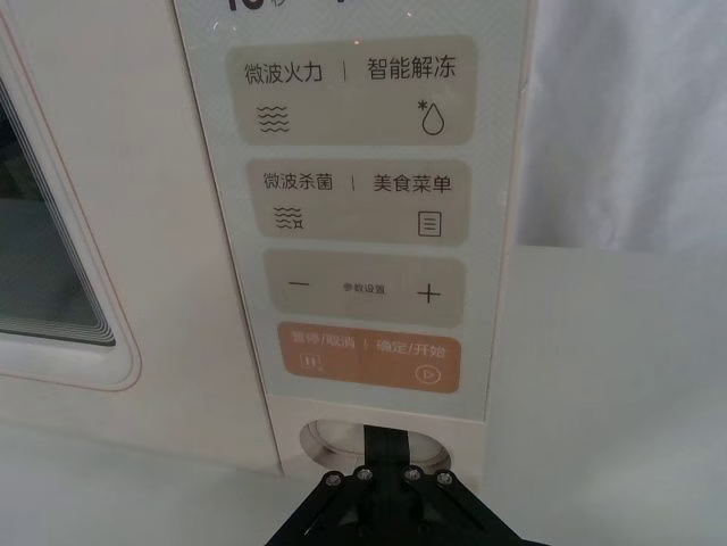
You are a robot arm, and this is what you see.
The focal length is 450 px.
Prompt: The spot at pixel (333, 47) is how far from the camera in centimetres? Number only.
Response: 9.9

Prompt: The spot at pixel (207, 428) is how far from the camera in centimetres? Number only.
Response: 18.9

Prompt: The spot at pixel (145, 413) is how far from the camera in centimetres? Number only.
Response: 19.5

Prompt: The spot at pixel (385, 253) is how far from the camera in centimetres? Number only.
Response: 12.3

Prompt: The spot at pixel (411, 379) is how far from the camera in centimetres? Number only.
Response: 14.6

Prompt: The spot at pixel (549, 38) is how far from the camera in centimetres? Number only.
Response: 37.5

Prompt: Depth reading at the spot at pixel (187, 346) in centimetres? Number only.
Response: 16.4

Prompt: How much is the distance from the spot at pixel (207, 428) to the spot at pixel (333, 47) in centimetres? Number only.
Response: 15.8

